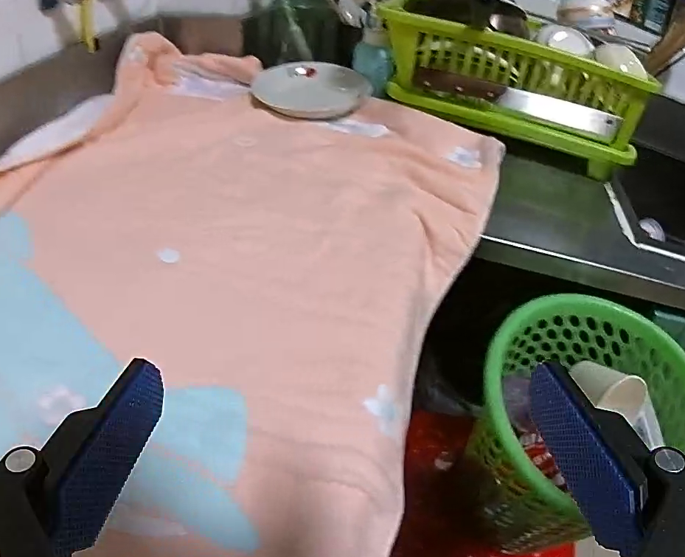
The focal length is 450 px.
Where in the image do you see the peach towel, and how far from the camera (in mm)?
(195, 275), 373 mm

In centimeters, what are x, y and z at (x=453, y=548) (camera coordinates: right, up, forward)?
(13.3, -33.5, 47.9)

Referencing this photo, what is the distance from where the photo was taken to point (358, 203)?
0.467 meters

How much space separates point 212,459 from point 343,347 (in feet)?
0.416

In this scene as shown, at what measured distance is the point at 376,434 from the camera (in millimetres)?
290

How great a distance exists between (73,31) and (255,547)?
2.172ft

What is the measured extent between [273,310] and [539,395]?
268 millimetres

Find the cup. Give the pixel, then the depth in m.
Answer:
(619, 397), 0.392 m

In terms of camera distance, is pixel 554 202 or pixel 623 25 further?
pixel 623 25

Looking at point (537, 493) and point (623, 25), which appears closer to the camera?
point (537, 493)

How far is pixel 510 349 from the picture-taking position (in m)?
0.443

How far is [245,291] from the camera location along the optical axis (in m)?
0.366

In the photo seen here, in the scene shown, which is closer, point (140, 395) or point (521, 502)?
point (140, 395)

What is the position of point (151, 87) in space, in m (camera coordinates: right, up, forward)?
(-0.315, 0.306, 0.653)

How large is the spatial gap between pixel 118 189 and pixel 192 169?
0.294 ft

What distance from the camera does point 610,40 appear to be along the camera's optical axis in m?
0.548

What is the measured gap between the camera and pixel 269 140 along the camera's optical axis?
55.5 centimetres

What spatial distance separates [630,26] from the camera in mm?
685

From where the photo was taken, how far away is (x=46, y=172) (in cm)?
45.7
